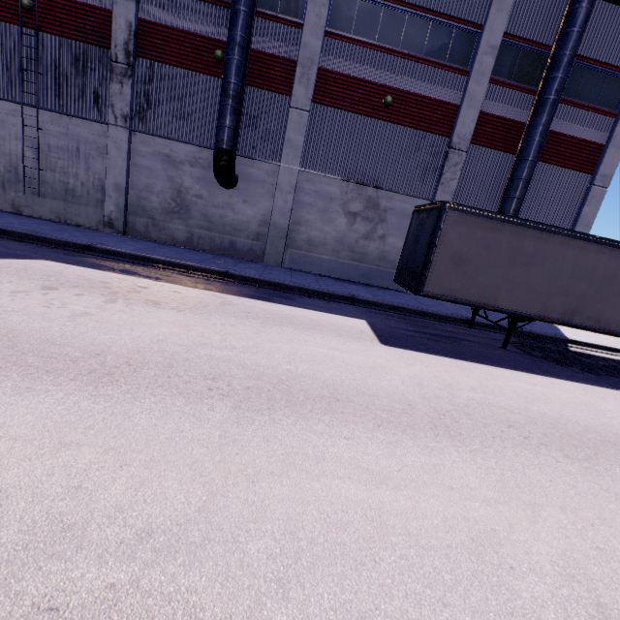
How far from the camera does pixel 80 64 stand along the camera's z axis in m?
13.8

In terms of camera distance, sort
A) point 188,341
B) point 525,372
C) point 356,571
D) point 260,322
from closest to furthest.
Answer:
point 356,571, point 188,341, point 260,322, point 525,372

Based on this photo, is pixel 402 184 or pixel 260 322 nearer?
pixel 260 322

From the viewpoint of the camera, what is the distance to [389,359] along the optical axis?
23.4 feet

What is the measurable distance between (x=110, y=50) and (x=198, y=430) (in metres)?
17.8

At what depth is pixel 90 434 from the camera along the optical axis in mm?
3193

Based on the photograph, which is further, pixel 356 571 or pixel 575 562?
pixel 575 562

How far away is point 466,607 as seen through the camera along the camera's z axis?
234 cm

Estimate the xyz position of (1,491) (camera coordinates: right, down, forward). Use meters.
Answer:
(-2.44, 1.44, 2.45)

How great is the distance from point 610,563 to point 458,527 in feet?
4.89

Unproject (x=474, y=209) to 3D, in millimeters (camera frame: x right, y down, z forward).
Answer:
(4800, -2931, 9062)

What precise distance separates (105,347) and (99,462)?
2598 millimetres

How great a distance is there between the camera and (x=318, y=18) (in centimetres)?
1364

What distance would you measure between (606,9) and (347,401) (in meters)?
22.3

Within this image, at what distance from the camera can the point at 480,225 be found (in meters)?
9.14

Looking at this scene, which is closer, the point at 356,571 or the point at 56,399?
the point at 356,571

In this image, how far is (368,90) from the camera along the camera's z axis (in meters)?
14.6

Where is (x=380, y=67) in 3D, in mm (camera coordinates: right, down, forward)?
(3269, -11296, 14430)

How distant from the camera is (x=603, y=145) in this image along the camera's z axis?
15875mm

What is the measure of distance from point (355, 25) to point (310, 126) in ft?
15.2

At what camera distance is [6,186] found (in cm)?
1488

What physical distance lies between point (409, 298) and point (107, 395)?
13442 mm

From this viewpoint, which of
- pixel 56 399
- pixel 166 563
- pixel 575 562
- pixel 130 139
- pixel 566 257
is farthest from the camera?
pixel 130 139
